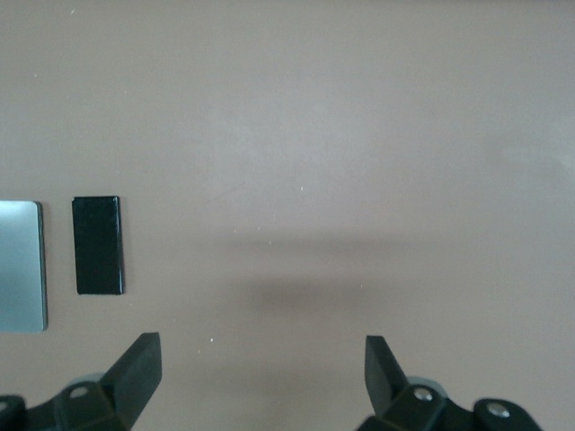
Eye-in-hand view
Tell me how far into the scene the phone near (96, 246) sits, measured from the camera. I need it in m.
0.547 m

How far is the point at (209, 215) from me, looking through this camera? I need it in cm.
54.7 cm

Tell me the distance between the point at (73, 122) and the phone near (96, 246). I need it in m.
0.196 m

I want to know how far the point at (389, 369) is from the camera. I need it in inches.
4.7 in

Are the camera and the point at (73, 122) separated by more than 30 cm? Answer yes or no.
yes

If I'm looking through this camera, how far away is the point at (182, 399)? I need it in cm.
57.4 cm

